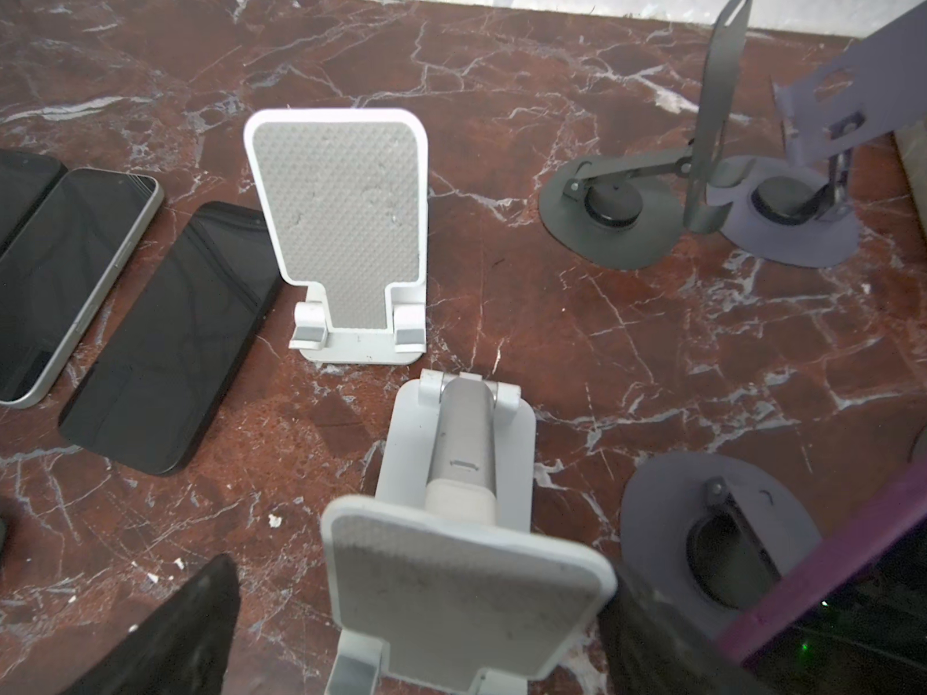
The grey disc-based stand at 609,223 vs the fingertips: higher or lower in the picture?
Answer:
The grey disc-based stand at 609,223 is higher in the picture.
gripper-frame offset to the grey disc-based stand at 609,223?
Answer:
The gripper should go 11.6 centimetres to the right, 4.7 centimetres up and 17.9 centimetres forward.
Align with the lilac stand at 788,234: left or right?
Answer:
Right, as far as I can tell.
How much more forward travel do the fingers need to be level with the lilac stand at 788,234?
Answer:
17.2 centimetres from the fingertips.
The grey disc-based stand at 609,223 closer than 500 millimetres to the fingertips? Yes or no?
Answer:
yes
